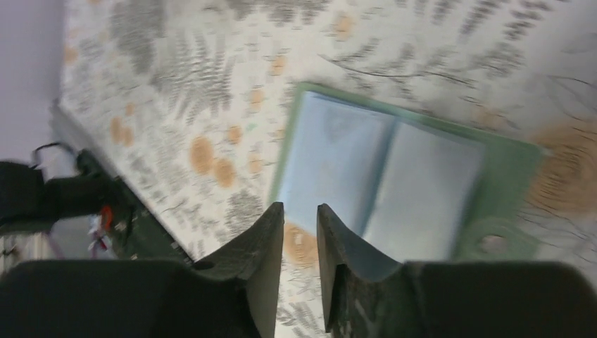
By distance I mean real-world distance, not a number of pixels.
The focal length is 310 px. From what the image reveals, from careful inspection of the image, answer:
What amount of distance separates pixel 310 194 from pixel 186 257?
20.7 cm

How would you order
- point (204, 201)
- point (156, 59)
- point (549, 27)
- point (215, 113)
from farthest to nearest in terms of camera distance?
point (156, 59), point (204, 201), point (215, 113), point (549, 27)

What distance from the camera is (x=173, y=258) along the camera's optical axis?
363mm

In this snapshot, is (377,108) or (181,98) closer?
(377,108)

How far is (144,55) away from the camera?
1.232 feet

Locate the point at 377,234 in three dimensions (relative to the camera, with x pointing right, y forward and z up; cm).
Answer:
(5.0, 20.1, -4.1)

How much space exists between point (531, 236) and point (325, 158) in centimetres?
12.3

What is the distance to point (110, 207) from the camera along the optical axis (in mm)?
452

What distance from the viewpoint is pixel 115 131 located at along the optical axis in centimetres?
44.3

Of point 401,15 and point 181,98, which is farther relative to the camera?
point 181,98

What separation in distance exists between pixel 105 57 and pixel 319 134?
0.41 m

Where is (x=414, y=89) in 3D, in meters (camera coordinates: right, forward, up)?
(0.067, 0.181, 0.050)

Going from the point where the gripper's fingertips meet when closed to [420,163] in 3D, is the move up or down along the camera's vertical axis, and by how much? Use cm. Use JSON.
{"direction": "up", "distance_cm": 2.4}

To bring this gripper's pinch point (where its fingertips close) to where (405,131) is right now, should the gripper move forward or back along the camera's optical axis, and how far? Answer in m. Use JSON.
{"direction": "forward", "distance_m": 0.037}

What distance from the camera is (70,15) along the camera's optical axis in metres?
0.52

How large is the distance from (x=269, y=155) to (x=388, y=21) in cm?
13.2

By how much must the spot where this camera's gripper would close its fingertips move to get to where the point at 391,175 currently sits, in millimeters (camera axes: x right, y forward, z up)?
(58, 43, 16)

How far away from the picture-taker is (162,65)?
351 mm

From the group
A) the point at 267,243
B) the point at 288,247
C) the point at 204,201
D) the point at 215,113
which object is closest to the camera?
the point at 267,243

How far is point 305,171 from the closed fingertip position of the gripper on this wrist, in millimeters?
76

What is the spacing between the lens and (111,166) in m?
0.46

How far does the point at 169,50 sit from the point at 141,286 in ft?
1.21

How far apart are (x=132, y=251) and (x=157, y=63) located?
26.2cm

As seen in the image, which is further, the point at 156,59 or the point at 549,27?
the point at 156,59

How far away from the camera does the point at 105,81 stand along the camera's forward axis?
1.492ft

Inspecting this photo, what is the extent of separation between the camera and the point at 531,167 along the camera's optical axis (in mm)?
149

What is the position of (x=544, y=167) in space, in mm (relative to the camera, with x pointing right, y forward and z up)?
(118, 146, 3)
